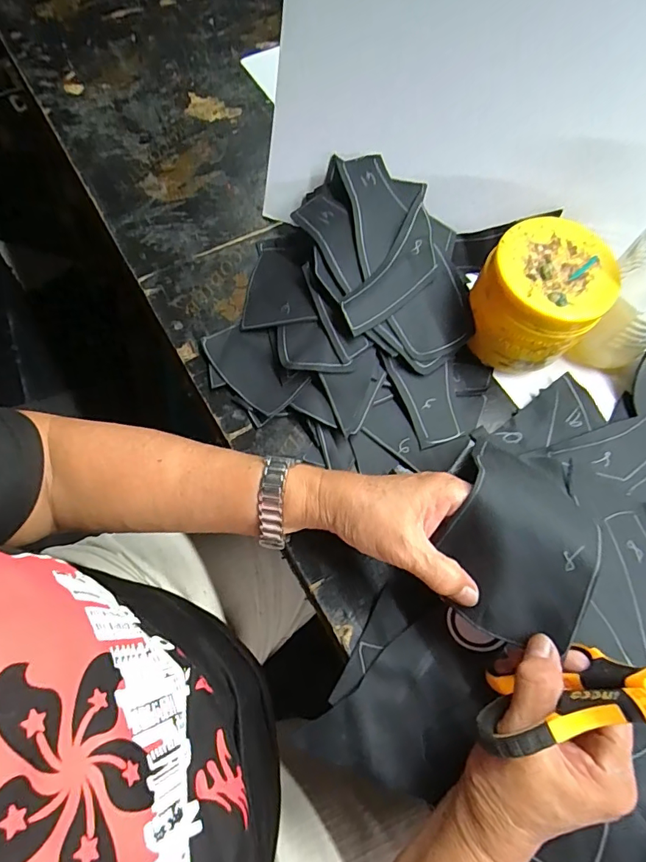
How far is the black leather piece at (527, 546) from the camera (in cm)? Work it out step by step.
Opposite edges: (550, 473), (481, 635)
True size ≈ 10.9 cm
Apparent size = √((550 − 481)² + (635 − 473)²) = 176 px
Focal length ≈ 460 px
Distance = focal length × true size / apparent size = 460 × 10.9 / 176 = 28.5 cm
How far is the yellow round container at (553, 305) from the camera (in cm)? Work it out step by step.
Opposite edges: (542, 216), (542, 367)
True size ≈ 12.3 cm
Apparent size = 367 − 216 = 151 px
Distance = focal length × true size / apparent size = 460 × 12.3 / 151 = 37.5 cm
